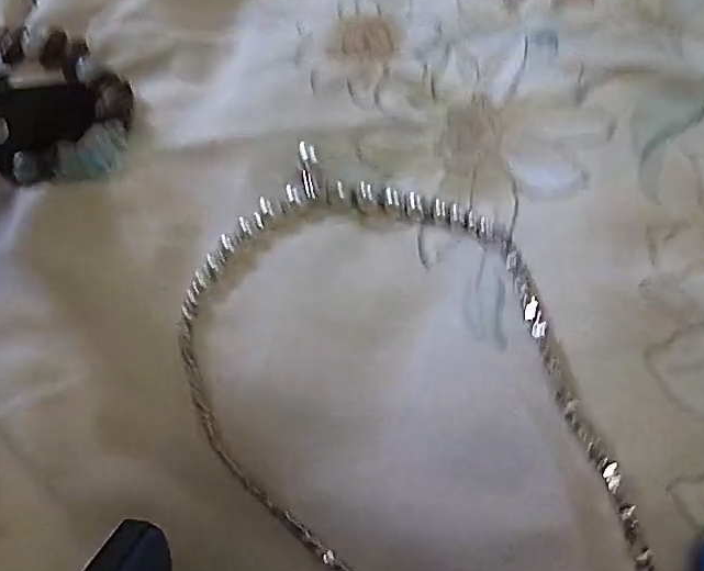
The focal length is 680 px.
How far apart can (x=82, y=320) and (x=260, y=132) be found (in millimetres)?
61

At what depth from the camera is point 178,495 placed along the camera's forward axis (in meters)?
0.128

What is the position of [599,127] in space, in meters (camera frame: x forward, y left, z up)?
(0.137, -0.053, 0.035)

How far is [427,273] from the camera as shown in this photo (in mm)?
137

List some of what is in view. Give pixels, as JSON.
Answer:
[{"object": "silver necklace", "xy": [418, 448]}]

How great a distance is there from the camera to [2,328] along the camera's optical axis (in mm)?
151

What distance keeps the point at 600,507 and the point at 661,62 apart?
112 millimetres

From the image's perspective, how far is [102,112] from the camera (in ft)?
0.553

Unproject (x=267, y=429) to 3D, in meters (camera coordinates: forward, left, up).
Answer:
(0.130, 0.017, -0.028)

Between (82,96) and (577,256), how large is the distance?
12.9 cm

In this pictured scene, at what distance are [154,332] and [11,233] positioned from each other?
56 millimetres

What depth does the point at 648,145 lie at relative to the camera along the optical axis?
13.5 cm

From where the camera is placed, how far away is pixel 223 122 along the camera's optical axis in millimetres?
166

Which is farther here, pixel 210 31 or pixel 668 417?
pixel 210 31

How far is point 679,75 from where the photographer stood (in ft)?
0.485

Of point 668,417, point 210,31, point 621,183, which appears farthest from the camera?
point 210,31

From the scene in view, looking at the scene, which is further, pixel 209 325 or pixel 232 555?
pixel 209 325

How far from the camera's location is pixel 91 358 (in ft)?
0.470
